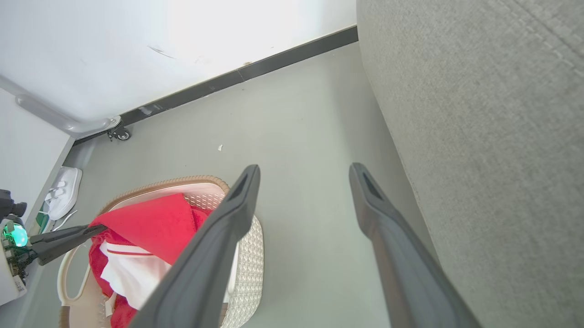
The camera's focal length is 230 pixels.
How long is the white shoe located at (x=61, y=191)?
Answer:
0.170 m
